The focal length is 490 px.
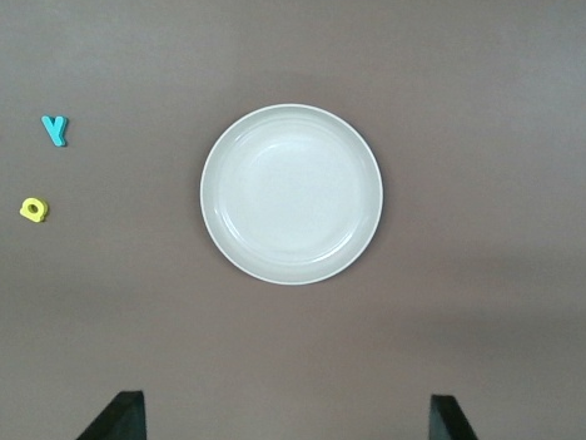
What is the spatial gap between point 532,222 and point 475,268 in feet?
0.278

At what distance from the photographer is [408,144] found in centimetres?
53.7

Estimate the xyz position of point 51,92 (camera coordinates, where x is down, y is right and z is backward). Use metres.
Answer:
(-0.140, -0.264, -0.548)

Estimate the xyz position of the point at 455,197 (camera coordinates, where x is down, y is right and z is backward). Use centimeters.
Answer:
(-2.6, 18.6, -54.5)

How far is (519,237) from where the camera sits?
1.797 ft

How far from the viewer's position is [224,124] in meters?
0.544

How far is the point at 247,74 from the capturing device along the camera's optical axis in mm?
533

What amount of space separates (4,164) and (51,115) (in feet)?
0.264

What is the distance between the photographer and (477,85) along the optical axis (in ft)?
1.710

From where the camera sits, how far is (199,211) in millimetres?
564

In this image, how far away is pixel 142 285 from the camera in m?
0.584

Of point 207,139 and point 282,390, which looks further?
point 282,390

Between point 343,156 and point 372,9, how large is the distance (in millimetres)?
158

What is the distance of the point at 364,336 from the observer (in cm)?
58.0

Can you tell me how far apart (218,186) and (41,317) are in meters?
0.275

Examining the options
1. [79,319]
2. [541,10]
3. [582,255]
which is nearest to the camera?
[541,10]

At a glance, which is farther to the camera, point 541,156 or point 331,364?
point 331,364

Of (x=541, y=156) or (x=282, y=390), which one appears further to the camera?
(x=282, y=390)

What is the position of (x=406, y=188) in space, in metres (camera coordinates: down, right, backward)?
(-0.036, 0.129, -0.546)

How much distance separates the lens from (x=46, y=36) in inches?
21.15

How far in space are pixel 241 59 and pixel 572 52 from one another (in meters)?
0.361

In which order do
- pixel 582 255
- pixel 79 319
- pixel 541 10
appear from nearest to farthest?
pixel 541 10, pixel 582 255, pixel 79 319

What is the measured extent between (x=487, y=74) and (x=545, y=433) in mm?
450
